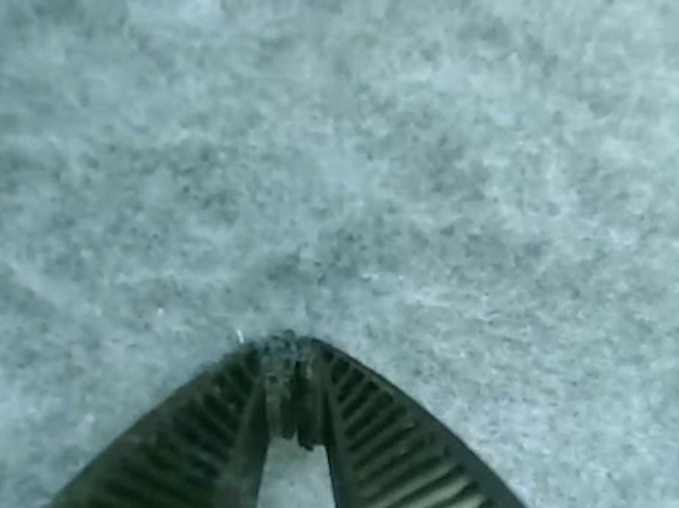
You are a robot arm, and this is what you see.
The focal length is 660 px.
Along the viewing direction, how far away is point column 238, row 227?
Point column 238, row 227 sits about 113 mm away.
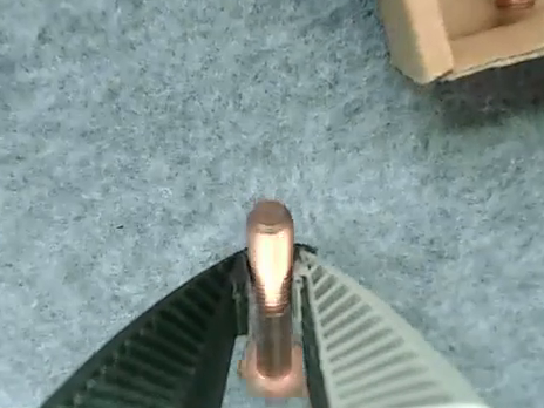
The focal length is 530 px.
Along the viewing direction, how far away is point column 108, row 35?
Point column 108, row 35 sits about 141 mm away.
